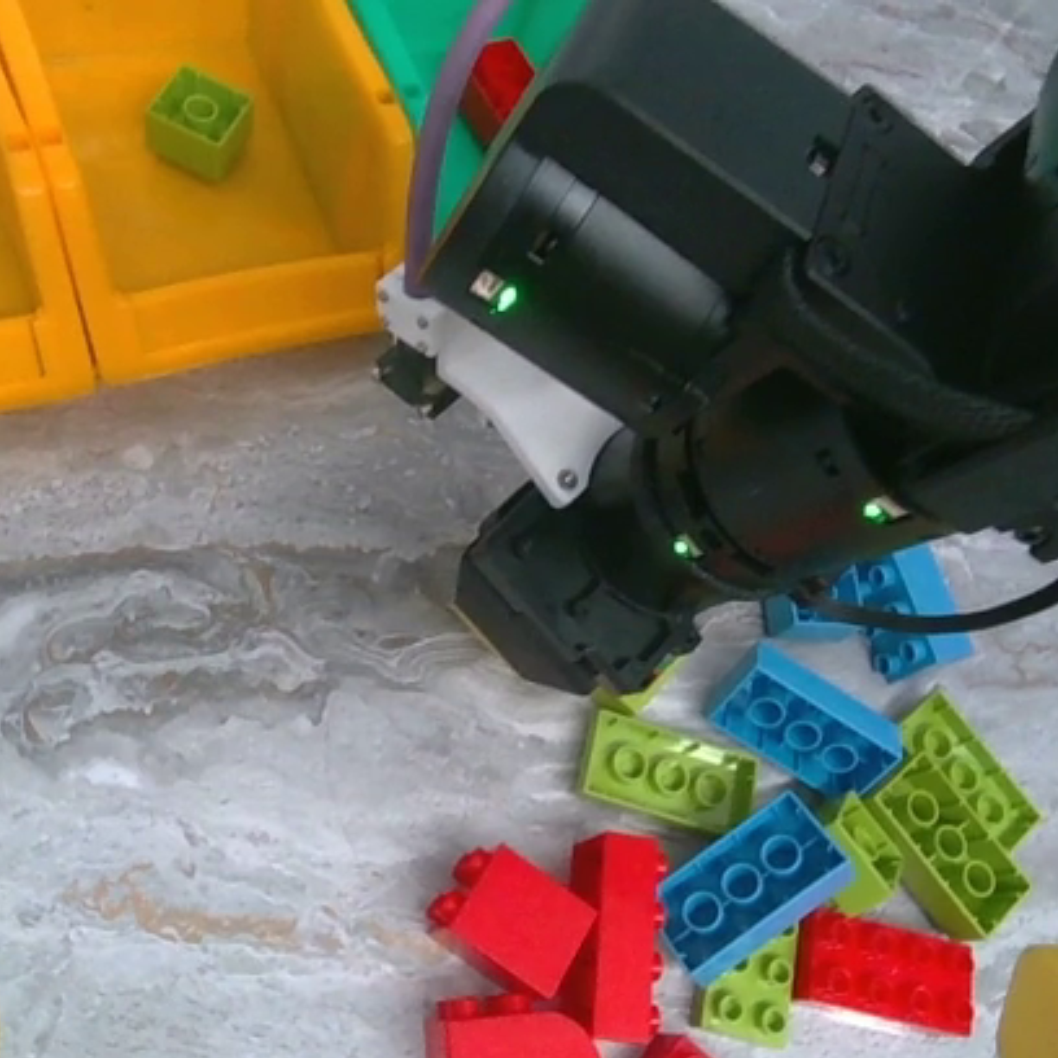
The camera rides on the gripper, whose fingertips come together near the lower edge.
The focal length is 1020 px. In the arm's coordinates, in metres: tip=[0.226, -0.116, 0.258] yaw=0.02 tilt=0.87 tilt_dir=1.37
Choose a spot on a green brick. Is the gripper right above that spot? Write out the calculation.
Green brick: pixel (198, 117)
Spot straight below the gripper: (296, 1034)
Gap right in the picture ~ -0.064 m
Gap up in the picture ~ 0.333 m
Picture right, in the arm's axes = (cos(yaw), sin(yaw)) = (cos(0.02), sin(0.02)) = (1.000, 0.020)
Picture up, in the arm's axes = (-sin(yaw), cos(yaw)) = (-0.020, 1.000)
Move = gap right * picture right + gap up * picture up = -0.064 * (1.000, 0.020) + 0.333 * (-0.020, 1.000) = (-0.071, 0.332) m
Goal = tip + move = (0.226, -0.116) + (-0.071, 0.332) = (0.155, 0.216) m
Distance to move = sqrt((-0.071)**2 + 0.332**2) = 0.340 m
Lined up (within 0.02 m)? 0.340 >= 0.02, so no
